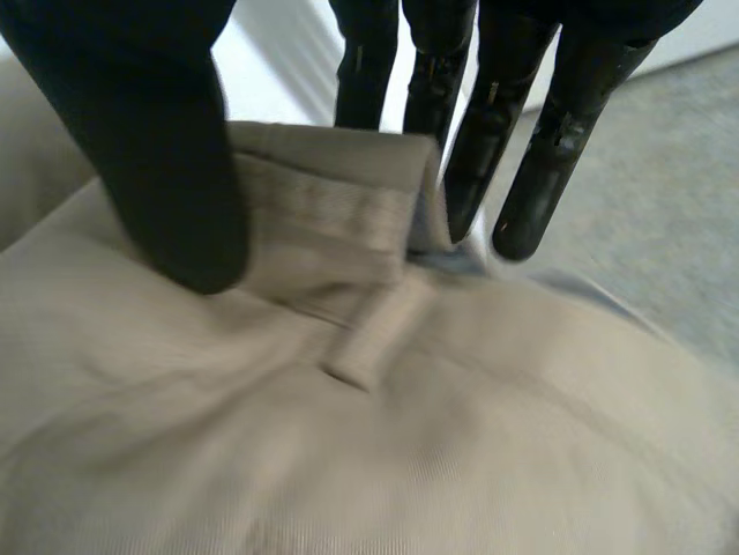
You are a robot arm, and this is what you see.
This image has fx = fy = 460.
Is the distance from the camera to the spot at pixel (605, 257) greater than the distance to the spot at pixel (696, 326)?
Yes.
